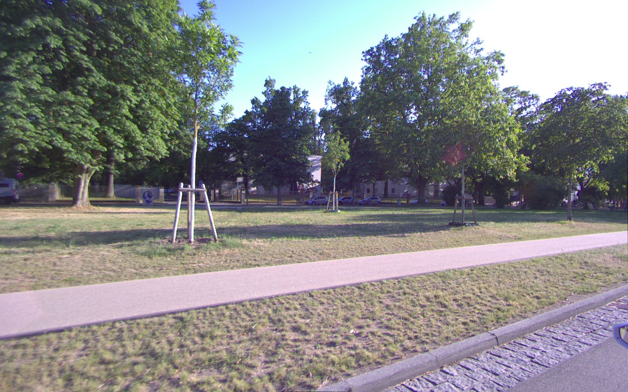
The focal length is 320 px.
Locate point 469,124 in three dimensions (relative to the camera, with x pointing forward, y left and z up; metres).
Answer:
(13.01, -6.17, 2.85)

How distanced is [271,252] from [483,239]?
713cm

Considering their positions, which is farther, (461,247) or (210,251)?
(461,247)

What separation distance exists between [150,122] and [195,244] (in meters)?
14.4

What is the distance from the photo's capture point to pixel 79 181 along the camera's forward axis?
63.3ft

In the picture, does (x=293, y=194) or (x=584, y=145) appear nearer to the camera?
(x=584, y=145)

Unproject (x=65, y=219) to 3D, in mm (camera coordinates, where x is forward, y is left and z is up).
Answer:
(12415, 9652, -769)

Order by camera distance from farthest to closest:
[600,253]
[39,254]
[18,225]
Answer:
1. [18,225]
2. [600,253]
3. [39,254]

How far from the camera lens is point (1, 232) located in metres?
8.88

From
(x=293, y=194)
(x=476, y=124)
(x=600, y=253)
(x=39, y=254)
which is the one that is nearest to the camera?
(x=39, y=254)

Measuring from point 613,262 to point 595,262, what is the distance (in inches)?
22.4

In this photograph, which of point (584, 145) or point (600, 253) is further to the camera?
point (584, 145)

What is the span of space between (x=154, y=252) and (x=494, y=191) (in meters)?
42.8

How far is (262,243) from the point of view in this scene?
7625 millimetres

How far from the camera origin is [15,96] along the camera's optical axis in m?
13.4

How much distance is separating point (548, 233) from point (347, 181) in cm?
2737

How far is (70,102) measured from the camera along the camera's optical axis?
15.1 meters

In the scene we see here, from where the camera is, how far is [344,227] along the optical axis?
12.1 m

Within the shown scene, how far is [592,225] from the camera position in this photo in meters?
15.6

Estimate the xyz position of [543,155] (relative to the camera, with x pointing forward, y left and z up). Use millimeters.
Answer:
(17792, -12551, 2254)

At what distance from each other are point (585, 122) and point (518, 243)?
11.0 meters

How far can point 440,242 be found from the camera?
365 inches

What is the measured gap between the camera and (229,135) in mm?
53226
